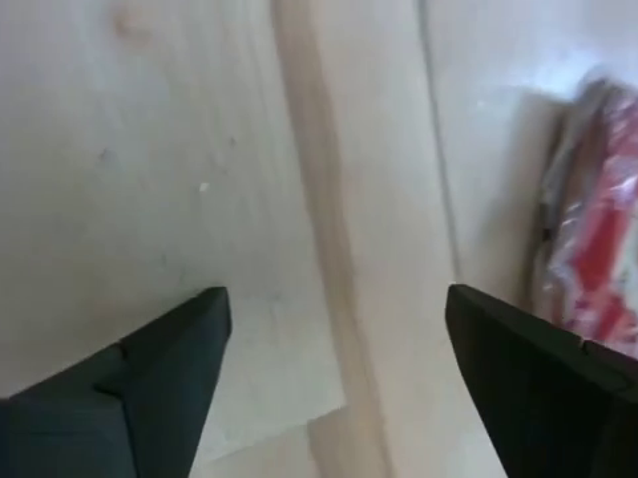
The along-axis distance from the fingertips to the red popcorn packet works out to 2.8 cm.
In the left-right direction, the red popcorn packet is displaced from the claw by 9.6 cm right.
